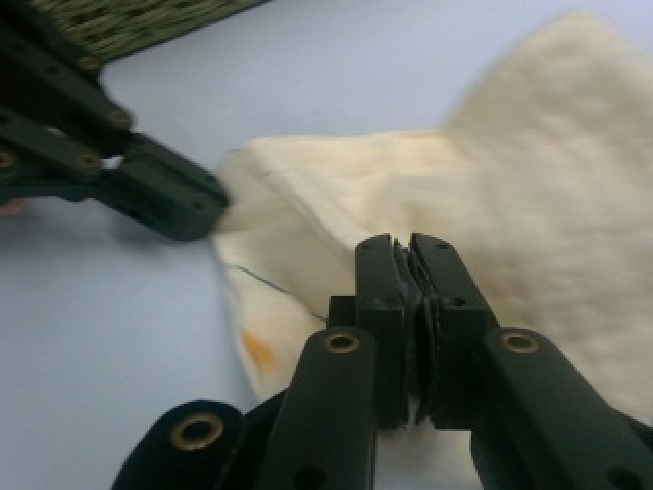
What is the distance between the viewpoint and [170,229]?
0.167m

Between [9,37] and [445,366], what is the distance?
0.163 metres

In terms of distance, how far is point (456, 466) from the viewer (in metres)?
0.111

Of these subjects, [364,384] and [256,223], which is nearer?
[364,384]

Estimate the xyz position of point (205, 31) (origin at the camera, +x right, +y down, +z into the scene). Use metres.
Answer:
(-0.070, -0.123, 0.262)

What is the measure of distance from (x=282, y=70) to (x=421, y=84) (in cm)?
7.5

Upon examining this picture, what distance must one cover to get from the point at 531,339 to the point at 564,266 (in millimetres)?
91

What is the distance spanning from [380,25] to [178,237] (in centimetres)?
18.1

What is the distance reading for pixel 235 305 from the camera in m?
0.159

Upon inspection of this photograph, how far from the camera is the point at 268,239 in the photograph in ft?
0.552

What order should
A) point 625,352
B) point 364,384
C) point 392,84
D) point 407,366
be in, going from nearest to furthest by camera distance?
point 364,384 < point 407,366 < point 625,352 < point 392,84

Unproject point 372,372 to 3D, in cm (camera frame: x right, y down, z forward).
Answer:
(0.7, 1.8, 6.3)

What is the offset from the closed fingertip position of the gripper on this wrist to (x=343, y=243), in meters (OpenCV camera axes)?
(-0.012, -0.007, 0.033)

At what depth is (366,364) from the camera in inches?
2.55

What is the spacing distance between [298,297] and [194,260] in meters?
0.048

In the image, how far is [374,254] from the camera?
0.099 m

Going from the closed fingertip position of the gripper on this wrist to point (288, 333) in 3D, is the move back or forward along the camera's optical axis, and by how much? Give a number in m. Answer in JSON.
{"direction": "forward", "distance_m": 0.032}

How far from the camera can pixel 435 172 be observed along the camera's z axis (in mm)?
181

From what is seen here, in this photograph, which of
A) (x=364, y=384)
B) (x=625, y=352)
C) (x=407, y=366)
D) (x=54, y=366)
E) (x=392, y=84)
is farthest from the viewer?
(x=392, y=84)

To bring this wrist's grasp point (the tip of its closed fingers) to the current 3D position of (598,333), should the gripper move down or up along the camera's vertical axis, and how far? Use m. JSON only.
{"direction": "down", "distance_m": 0.023}

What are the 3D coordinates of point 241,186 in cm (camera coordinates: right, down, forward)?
(-3.3, -2.3, 17.8)

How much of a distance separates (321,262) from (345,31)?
171 mm

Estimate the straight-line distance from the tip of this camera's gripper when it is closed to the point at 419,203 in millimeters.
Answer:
67

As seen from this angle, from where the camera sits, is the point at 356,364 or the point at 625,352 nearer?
the point at 356,364

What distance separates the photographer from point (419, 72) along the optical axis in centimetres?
23.7

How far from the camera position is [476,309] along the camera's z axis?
0.075 metres

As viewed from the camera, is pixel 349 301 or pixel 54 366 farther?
pixel 54 366
